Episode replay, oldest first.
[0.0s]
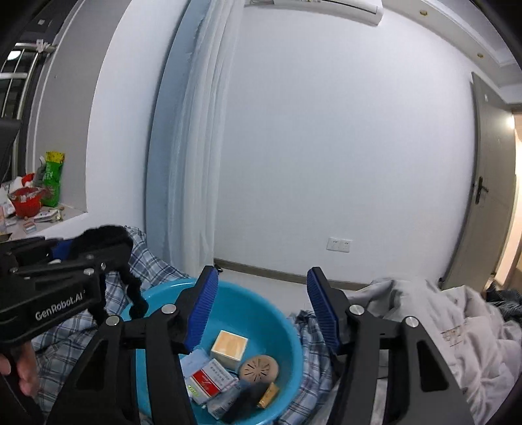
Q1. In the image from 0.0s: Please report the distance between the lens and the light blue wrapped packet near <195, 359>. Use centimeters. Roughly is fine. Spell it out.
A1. Thirty centimetres

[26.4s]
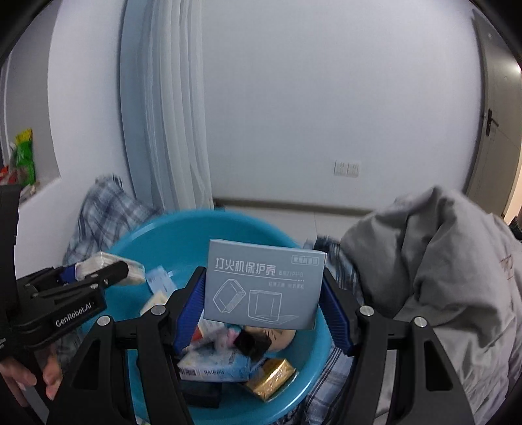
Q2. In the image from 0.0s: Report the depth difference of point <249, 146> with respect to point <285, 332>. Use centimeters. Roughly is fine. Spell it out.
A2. Eighty centimetres

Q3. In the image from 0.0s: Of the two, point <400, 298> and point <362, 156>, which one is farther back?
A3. Point <362, 156>

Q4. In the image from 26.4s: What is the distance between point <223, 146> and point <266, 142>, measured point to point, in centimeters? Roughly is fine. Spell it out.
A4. Twenty-seven centimetres

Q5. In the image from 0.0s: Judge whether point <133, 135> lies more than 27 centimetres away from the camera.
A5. Yes

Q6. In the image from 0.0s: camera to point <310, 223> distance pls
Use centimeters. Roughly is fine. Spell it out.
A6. One hundred twenty-two centimetres

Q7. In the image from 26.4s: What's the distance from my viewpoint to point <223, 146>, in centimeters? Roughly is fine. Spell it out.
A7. One hundred nineteen centimetres

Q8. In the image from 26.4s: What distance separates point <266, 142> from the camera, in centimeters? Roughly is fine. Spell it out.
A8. One hundred fifteen centimetres

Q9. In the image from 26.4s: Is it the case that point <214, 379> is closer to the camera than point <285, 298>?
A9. No

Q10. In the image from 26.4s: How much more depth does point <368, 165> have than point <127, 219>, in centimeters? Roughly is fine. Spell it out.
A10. Seventy-five centimetres

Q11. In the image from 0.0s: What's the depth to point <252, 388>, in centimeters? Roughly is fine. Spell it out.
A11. Twenty-seven centimetres

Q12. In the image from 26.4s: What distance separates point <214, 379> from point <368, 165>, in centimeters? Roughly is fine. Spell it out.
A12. One hundred thirty-three centimetres

